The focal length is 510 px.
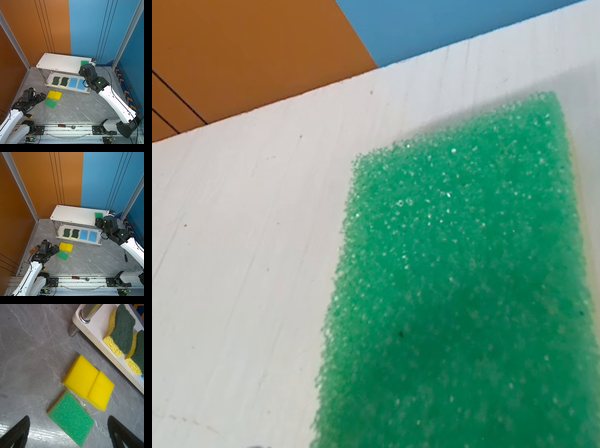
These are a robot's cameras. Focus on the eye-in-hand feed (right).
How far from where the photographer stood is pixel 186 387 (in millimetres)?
185

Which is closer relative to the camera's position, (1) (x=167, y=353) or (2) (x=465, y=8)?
(1) (x=167, y=353)

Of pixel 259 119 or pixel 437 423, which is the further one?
pixel 259 119

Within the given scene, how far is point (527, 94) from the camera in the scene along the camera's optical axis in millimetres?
172

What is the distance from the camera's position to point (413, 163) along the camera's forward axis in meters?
0.151

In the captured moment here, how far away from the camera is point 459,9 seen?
47.6 cm

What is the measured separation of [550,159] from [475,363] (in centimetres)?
5.2

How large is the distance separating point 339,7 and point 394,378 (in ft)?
1.408

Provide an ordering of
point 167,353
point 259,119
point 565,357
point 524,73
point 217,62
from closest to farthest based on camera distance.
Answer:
point 565,357
point 524,73
point 167,353
point 259,119
point 217,62

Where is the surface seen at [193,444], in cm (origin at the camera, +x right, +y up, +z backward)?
(-5.3, -6.1, -16.9)

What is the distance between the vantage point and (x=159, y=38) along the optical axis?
0.518m

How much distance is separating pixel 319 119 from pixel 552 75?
0.108 meters

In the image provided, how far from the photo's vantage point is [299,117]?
24.5cm

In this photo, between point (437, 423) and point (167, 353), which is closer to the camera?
point (437, 423)

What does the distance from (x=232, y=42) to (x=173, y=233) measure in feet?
1.061

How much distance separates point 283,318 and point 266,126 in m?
0.111

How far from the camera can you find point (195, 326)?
0.201 m

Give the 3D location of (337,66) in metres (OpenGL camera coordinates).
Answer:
(-0.037, 0.154, -0.532)

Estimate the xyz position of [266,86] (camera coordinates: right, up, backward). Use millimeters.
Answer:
(-111, 138, -556)

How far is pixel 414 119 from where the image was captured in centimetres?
20.0

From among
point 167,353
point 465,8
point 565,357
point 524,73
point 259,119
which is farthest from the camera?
point 465,8

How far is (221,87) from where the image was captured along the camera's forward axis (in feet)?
1.835

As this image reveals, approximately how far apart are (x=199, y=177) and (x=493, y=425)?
20.1 centimetres
